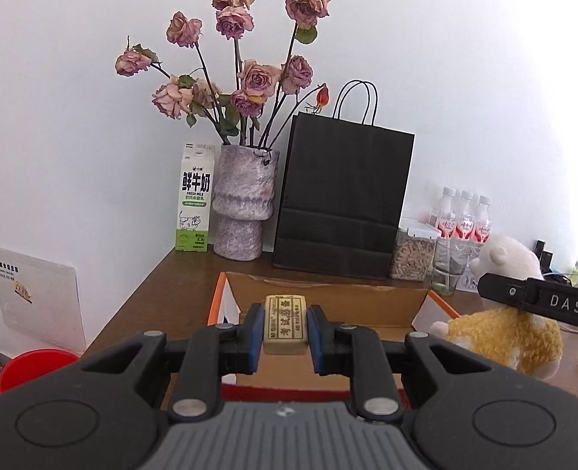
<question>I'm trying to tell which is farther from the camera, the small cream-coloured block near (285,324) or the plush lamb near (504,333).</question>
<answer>The plush lamb, I'd say.</answer>
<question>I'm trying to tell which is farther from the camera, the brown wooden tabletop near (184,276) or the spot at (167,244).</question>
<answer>The spot at (167,244), I'd say.</answer>
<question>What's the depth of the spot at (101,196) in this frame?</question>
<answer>I'd say 76.4 centimeters.</answer>
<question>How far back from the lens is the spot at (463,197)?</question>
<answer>Estimated at 75.8 centimeters.</answer>
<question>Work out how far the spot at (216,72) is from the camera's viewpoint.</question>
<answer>It's about 69.1 centimeters away.</answer>
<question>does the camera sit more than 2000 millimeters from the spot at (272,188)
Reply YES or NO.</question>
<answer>NO</answer>
